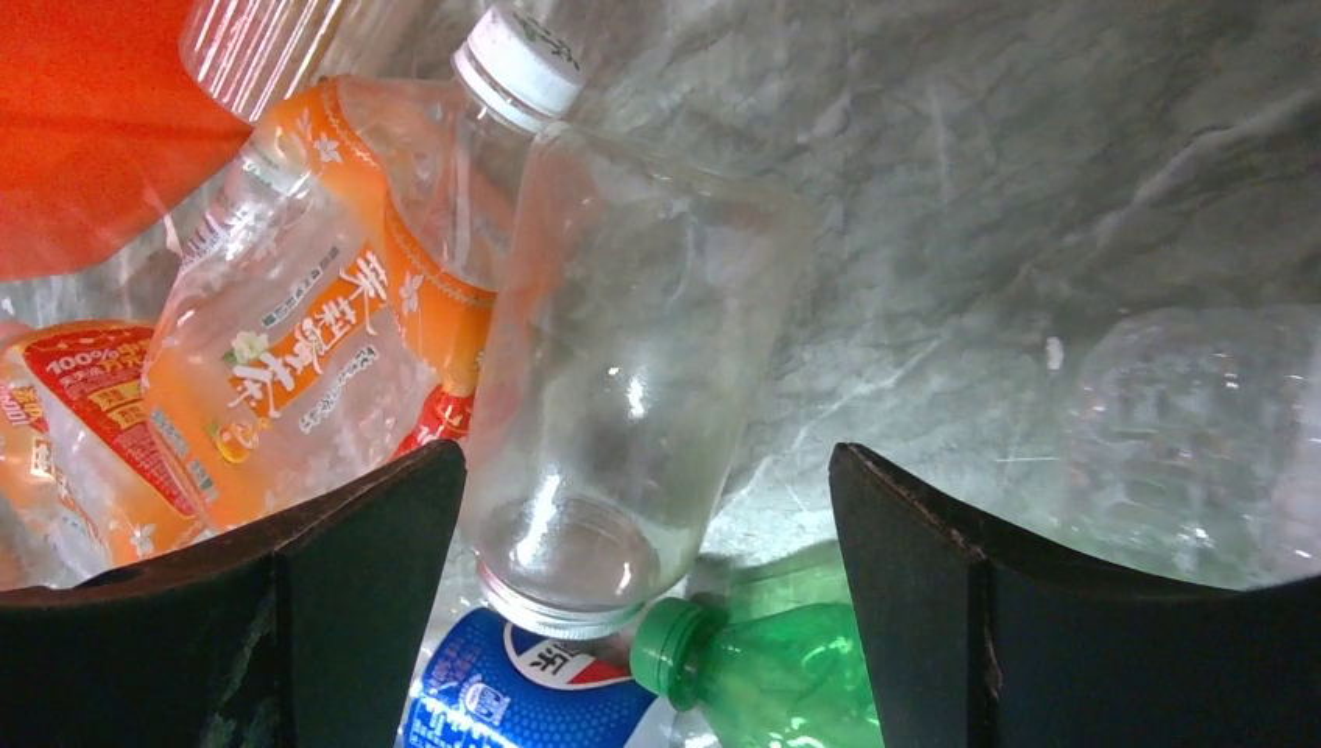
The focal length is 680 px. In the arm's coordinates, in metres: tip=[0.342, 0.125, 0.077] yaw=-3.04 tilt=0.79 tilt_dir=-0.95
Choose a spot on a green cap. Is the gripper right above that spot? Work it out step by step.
Green cap: at (676, 627)
Where the gripper would land: (747, 396)
Offset right in the picture ≈ -0.015 m
Offset up in the picture ≈ -0.071 m
Picture right, in the arm's axes = (cos(yaw), sin(yaw)) = (cos(-3.04), sin(-3.04)) = (-0.995, -0.101)
Picture up, in the arm's axes = (-sin(yaw), cos(yaw)) = (0.101, -0.995)
Move = offset right × picture right + offset up × picture up = -0.015 × (-0.995, -0.101) + (-0.071) × (0.101, -0.995) = (0.008, 0.072) m
Goal = tip + move = (0.342, 0.125) + (0.008, 0.072) = (0.350, 0.197) m
Distance to move = √(0.008² + 0.072²) = 0.072 m
Lined up (within 0.02 m)? 0.072 ≥ 0.02, so no
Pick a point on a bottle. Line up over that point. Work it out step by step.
Bottle: at (768, 670)
Where the gripper would land: (747, 396)
Offset right in the picture ≈ 0.019 m
Offset up in the picture ≈ -0.068 m
Picture right, in the arm's axes = (cos(yaw), sin(yaw)) = (cos(-3.04), sin(-3.04)) = (-0.995, -0.101)
Picture up, in the arm's axes = (-sin(yaw), cos(yaw)) = (0.101, -0.995)
Move = offset right × picture right + offset up × picture up = 0.019 × (-0.995, -0.101) + (-0.068) × (0.101, -0.995) = (-0.026, 0.066) m
Goal = tip + move = (0.342, 0.125) + (-0.026, 0.066) = (0.316, 0.191) m
Distance to move = √((-0.026)² + 0.066²) = 0.071 m
Lined up to begin with (within 0.02 m)? 0.071 ≥ 0.02, so no
